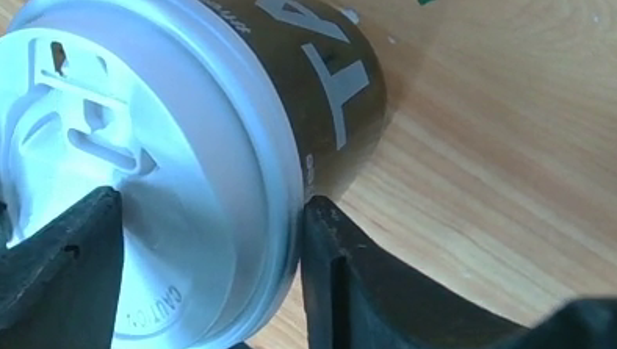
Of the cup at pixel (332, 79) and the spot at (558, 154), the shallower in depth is the cup at pixel (332, 79).
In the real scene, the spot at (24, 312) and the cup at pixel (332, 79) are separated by 111 mm, point to point.
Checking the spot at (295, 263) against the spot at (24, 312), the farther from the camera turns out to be the spot at (295, 263).
